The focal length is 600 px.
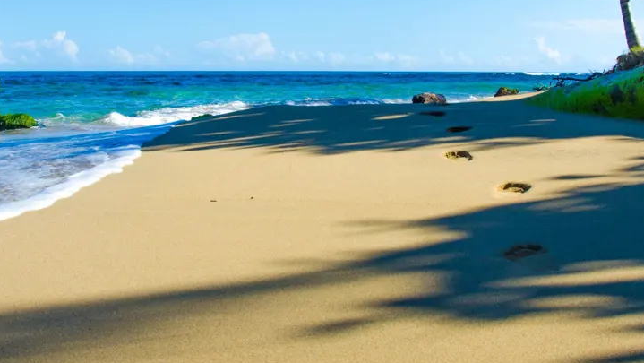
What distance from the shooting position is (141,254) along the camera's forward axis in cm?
288

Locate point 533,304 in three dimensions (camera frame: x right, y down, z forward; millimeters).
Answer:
(734, 422, 2144)

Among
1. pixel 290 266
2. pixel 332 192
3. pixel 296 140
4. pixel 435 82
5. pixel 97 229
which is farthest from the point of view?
pixel 435 82

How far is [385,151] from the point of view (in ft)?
17.1

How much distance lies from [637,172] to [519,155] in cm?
93

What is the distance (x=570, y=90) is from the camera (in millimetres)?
7971

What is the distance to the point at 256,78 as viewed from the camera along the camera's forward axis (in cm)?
6586

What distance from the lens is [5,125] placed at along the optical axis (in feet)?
39.7

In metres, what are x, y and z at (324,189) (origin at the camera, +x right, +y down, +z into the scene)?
(0.02, 0.05, 4.04)

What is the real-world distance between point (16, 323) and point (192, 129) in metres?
5.38

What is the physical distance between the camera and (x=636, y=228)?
111 inches

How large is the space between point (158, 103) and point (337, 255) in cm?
2167

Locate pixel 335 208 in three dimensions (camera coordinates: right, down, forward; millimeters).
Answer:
(78, 153, 3560)

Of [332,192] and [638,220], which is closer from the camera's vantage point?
[638,220]

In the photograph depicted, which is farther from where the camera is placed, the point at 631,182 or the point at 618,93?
the point at 618,93

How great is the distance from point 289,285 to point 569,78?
7619 mm

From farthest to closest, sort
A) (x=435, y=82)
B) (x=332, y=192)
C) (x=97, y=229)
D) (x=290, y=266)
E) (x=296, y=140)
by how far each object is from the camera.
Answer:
(x=435, y=82) → (x=296, y=140) → (x=332, y=192) → (x=97, y=229) → (x=290, y=266)

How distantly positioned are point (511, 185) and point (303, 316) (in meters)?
2.17

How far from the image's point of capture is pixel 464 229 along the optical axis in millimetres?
3020

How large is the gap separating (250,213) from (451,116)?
4.10 m

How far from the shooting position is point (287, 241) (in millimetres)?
2991

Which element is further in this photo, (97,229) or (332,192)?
(332,192)

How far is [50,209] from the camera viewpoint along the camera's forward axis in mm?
3808
